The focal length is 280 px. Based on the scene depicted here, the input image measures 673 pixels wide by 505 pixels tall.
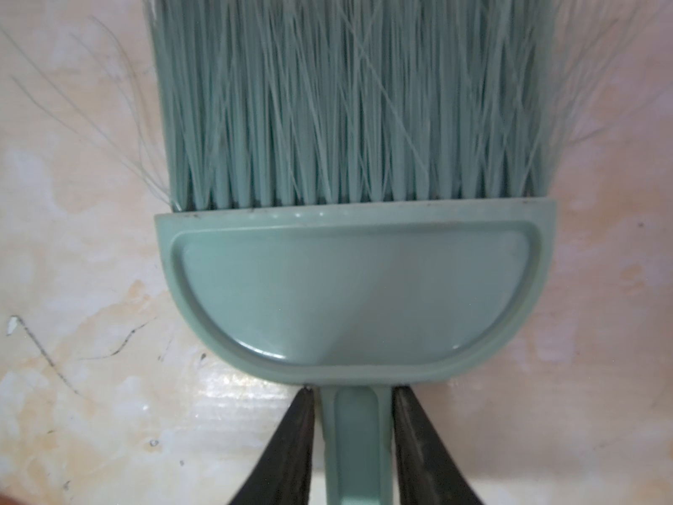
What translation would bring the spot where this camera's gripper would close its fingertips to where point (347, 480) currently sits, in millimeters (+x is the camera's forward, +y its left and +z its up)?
(1, 0, -25)

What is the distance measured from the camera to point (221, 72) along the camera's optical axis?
8.6cm

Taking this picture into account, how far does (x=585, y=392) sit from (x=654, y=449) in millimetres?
28

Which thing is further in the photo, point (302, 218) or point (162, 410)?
point (162, 410)

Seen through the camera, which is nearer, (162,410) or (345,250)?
(345,250)

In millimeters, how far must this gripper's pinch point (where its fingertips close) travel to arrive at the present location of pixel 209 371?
50

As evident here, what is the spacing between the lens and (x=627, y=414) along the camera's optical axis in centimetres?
8.9

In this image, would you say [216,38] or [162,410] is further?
[162,410]

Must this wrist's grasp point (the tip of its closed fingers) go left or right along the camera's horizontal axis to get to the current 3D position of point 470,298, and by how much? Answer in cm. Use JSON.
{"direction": "right", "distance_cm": 3.7}

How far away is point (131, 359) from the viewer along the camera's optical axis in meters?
0.107

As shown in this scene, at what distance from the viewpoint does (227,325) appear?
95 mm

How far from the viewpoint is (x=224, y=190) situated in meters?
0.089

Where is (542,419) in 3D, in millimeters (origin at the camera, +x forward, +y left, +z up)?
(92, -69, -52)

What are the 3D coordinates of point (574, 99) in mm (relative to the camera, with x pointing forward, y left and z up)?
(82, -74, 44)

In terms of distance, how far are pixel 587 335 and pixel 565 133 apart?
6.1 cm

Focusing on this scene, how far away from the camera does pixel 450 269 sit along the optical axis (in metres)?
0.085

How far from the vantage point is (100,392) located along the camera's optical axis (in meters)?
0.109

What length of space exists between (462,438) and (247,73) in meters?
0.129

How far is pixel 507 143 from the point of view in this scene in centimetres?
7.8

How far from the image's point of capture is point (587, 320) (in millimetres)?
88

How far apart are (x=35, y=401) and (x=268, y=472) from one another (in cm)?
10.7

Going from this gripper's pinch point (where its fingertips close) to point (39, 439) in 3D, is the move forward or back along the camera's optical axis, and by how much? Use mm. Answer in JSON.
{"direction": "forward", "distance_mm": 18}

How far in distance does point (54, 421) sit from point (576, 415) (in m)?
0.184

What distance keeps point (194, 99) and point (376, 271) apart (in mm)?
75

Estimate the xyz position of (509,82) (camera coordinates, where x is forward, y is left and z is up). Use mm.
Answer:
(77, -50, 46)
